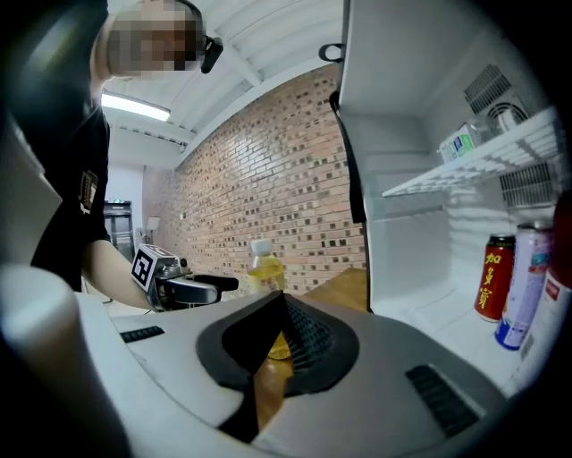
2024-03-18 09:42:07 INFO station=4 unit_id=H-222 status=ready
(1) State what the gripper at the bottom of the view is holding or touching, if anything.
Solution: Nothing clearly; a bottle is just beyond its jaws.
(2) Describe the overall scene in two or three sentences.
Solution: A wide-angle view looks past a grey and black gripper towards a room with a brick wall and a white ceiling. On the right is the white interior of what looks like an open fridge, with a shelf and several drink containers. On the left, a person in dark clothing has an arm near another device marked with a black-and-white square pattern.
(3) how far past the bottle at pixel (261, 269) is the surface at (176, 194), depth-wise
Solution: 2078 mm
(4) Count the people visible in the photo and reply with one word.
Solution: One
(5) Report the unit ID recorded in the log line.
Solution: H-222
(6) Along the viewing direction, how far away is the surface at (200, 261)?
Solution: 2019 mm
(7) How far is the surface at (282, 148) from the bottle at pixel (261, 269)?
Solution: 1181 mm
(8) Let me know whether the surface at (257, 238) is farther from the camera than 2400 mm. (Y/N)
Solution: N
